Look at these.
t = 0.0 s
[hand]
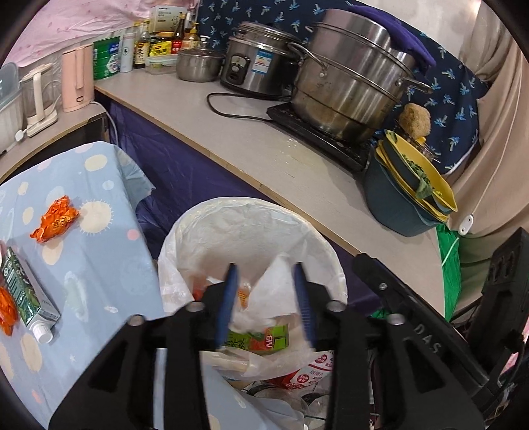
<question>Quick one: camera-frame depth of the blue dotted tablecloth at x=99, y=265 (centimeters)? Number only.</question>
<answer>19.5</answer>
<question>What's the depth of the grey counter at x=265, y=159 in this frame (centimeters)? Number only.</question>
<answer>38.1</answer>
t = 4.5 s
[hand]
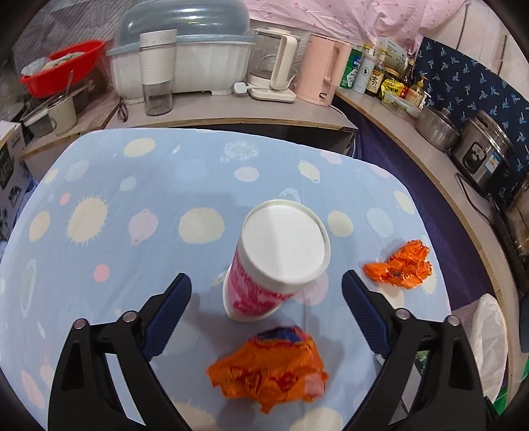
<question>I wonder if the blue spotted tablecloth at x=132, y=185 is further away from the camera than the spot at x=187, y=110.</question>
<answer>Nope</answer>
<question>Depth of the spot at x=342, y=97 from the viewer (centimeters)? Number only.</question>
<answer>58.3</answer>
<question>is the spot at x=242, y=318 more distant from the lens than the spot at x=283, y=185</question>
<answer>Nope</answer>
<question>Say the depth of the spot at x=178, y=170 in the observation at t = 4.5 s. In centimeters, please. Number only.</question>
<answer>23.5</answer>
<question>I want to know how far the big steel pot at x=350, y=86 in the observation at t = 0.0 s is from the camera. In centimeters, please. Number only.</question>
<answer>33.8</answer>
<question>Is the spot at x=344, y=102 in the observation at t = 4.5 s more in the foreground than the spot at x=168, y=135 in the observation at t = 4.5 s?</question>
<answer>Nope</answer>
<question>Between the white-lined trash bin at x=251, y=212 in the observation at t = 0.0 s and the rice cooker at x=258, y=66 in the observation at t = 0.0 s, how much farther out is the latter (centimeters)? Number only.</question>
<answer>17.8</answer>
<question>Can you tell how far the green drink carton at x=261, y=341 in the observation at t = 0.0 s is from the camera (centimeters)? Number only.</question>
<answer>25.9</answer>
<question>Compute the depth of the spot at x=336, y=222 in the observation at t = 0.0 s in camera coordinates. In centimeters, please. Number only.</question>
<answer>33.1</answer>
